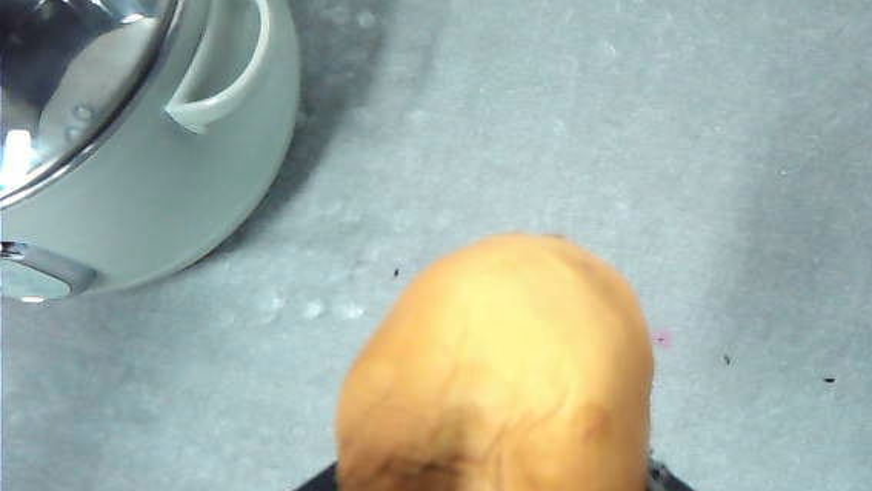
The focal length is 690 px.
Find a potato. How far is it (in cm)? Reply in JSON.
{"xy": [494, 414], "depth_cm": 9.3}
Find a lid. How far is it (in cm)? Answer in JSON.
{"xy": [80, 36], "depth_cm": 42.5}
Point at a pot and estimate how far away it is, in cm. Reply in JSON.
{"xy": [151, 86], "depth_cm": 30.4}
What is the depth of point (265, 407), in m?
0.413
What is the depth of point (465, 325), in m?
0.097
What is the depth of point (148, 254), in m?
0.376
